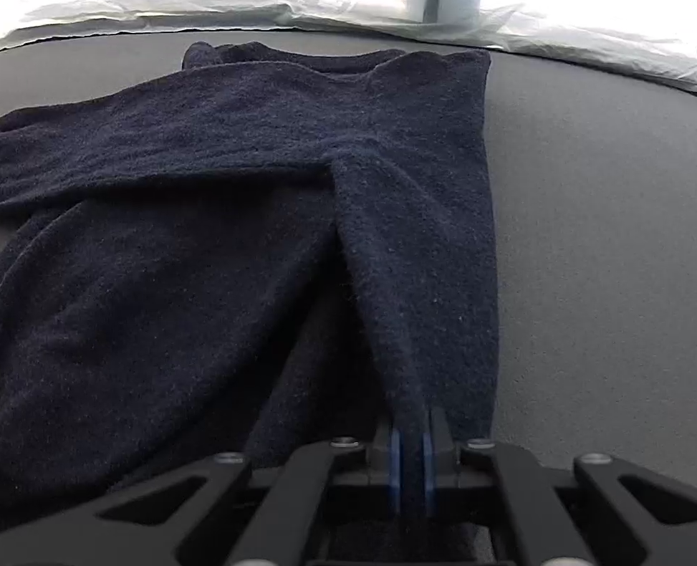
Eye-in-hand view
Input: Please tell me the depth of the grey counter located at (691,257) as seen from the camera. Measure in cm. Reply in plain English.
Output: In this image, the depth of the grey counter located at (691,257) is roughly 29.9 centimetres.
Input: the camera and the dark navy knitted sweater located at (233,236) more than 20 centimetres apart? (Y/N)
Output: Y
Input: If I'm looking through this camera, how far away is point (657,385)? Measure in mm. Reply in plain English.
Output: Point (657,385) appears at a camera distance of 232 millimetres.
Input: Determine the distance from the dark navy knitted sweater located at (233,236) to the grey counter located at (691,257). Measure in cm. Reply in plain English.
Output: The direct distance between the dark navy knitted sweater located at (233,236) and the grey counter located at (691,257) works out to 28.5 centimetres.
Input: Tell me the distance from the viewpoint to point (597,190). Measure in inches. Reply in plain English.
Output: Point (597,190) appears at a camera distance of 13.7 inches.
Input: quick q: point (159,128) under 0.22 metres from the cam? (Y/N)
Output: N
